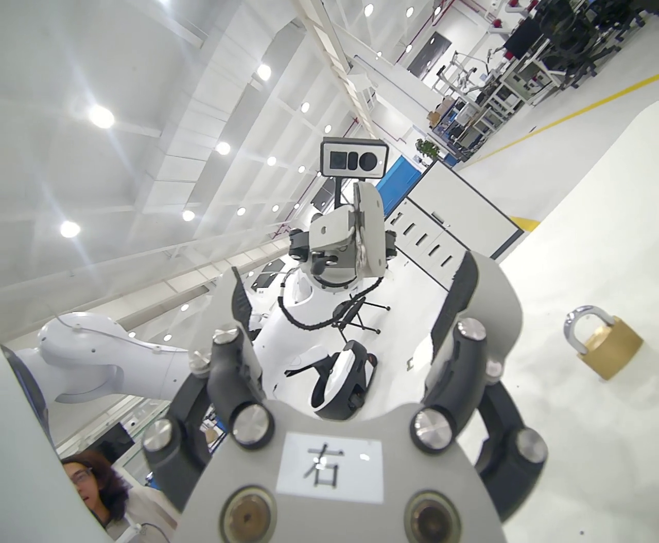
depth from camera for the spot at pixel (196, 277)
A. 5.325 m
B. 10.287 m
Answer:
A
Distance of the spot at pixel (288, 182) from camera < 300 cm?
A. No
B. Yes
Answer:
A
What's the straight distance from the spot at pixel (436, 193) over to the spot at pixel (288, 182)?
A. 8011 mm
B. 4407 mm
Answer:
B
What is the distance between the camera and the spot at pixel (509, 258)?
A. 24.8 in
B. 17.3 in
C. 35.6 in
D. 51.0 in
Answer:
B
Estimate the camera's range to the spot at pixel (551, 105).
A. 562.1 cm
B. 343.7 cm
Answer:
B
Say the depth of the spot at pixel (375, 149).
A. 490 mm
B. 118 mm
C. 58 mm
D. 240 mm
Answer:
D
